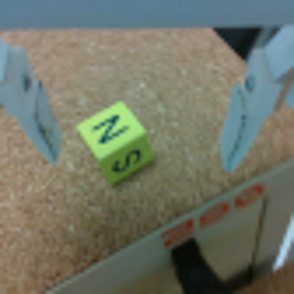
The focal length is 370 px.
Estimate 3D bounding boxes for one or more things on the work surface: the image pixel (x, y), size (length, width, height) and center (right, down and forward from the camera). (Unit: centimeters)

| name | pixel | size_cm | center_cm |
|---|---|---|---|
| yellow letter cube | [117, 141] | [3.5, 3.3, 3.5] | [-2.0, -0.1, 24.6] |

